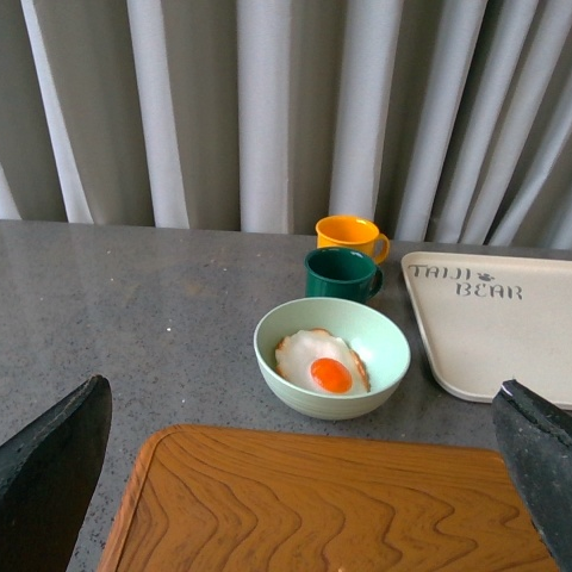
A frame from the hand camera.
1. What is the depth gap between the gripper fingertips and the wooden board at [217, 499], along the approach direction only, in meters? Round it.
About 0.13 m.
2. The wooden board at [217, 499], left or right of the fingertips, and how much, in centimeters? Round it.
About 3 cm to the left.
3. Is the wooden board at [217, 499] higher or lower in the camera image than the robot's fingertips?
The wooden board at [217, 499] is lower in the camera image.
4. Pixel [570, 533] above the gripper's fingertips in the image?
No.
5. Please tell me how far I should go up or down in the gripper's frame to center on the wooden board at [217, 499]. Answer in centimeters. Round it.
Move the gripper 21 cm down.
